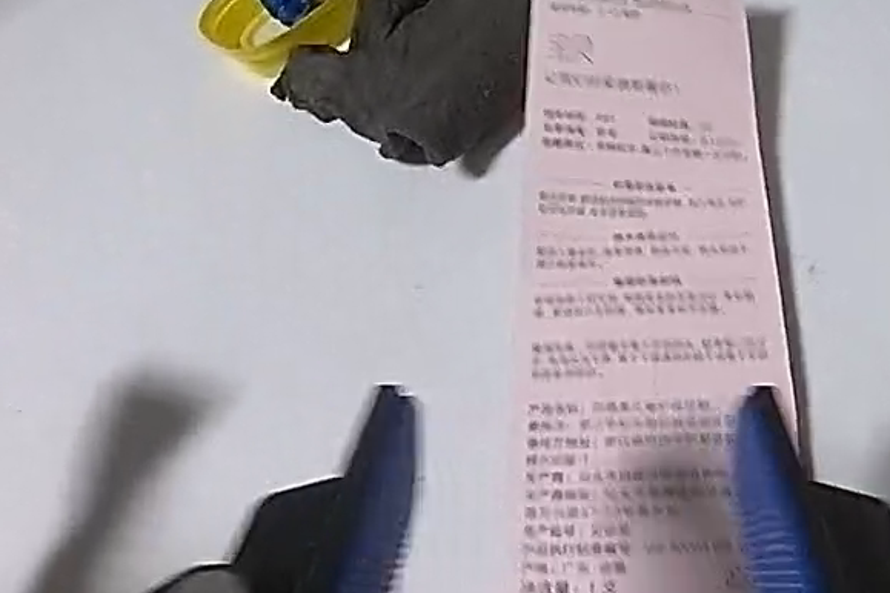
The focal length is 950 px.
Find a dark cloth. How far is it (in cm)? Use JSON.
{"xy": [428, 79], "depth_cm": 26.4}
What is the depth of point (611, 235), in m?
0.20
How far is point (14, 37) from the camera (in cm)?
49.1
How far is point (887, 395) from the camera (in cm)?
17.3
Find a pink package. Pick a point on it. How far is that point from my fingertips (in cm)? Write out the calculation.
Where the fingertips would meet: at (582, 464), depth ≈ 12.9 cm
Pink package: at (649, 288), depth ≈ 19.4 cm
Ahead = object depth - fingertip depth = 19.4 - 12.9 = 6.5 cm
Right of the fingertips ≈ 1.4 cm
Down from the fingertips ≈ -1.9 cm
Total distance = √(ahead² + right² + down²) = √(6.5² + 1.4² + (-1.9)²) = 6.9 cm
